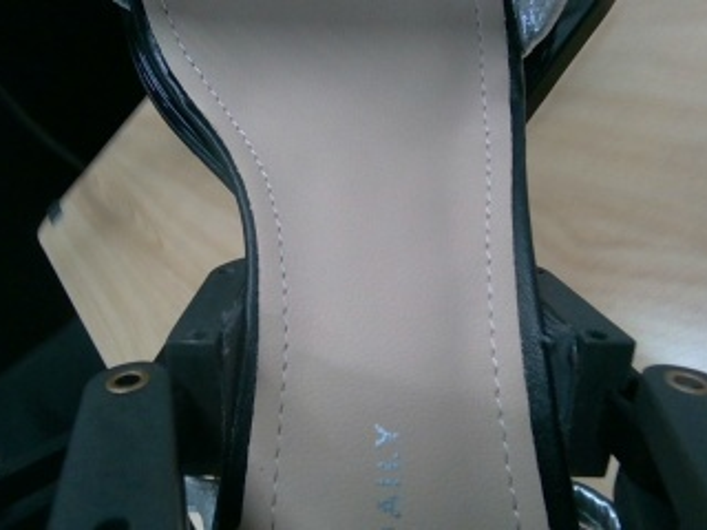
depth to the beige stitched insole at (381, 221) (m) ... 0.084
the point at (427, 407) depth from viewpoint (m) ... 0.073
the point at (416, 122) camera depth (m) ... 0.084
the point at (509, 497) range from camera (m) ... 0.066
